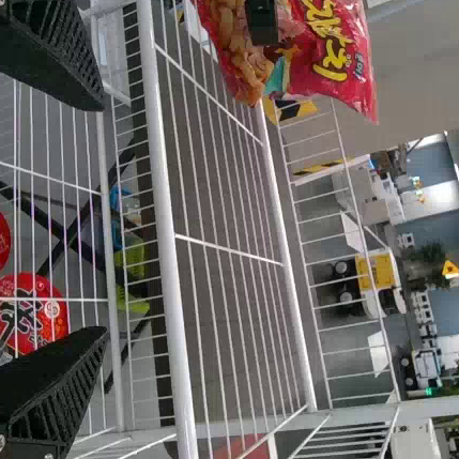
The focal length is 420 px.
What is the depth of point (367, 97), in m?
0.496
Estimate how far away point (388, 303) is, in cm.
454.5
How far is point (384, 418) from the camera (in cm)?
44.0
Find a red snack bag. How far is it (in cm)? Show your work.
Pixel: (332, 52)
Endpoints: (291, 58), (370, 58)
Span in pixels = 370 - 291 = 79 px
Real span ≈ 9.5 cm
Depth = focal length * real span / span in pixels = 420 * 9.5 / 79 = 50.5 cm
